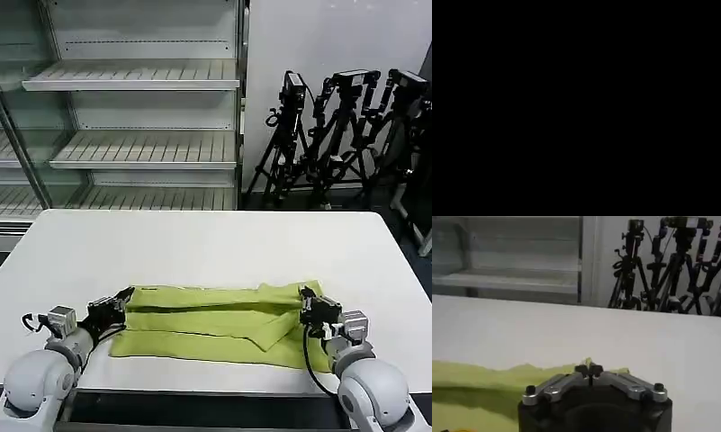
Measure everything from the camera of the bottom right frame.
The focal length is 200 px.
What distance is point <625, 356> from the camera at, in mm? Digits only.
352
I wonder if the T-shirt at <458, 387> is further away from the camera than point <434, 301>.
No
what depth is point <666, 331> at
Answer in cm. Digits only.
44.6
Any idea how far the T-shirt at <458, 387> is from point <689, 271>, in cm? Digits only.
119.9
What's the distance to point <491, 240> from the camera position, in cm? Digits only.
139.0
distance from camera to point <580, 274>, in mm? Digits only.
903
